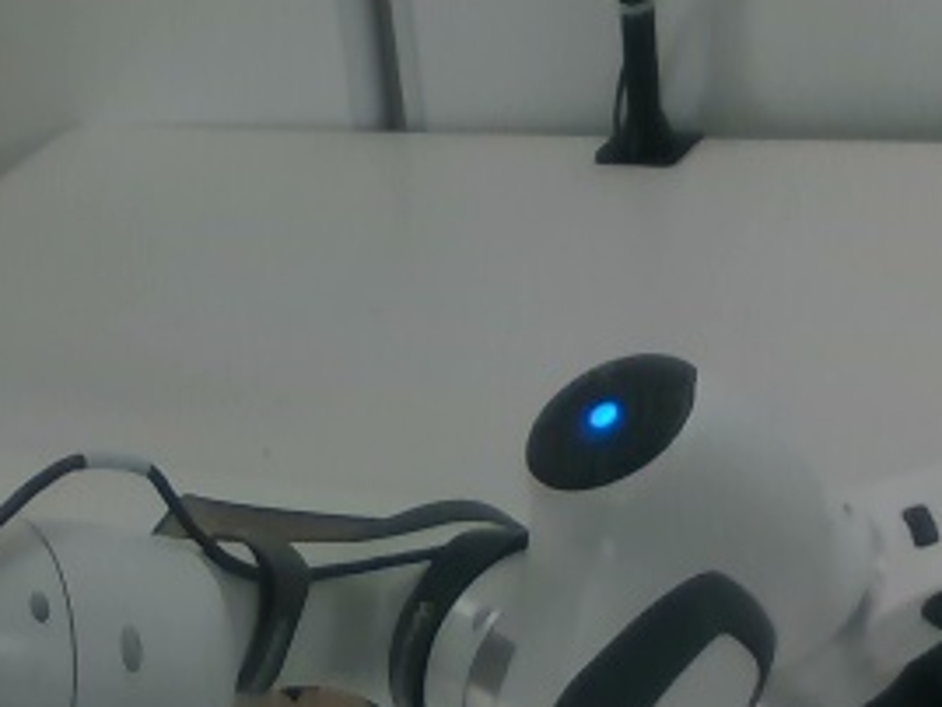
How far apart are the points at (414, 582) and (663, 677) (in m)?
0.12
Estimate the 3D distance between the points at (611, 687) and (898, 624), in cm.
14.1
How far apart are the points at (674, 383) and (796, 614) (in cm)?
11.2
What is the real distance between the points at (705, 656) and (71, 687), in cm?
26.0
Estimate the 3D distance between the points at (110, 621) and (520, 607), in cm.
20.9
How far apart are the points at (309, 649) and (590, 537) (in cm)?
13.0
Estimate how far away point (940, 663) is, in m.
0.89
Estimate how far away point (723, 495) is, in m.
0.79
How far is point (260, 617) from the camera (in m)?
0.83
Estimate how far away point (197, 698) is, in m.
0.68
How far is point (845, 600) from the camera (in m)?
0.84
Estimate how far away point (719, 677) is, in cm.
79.5
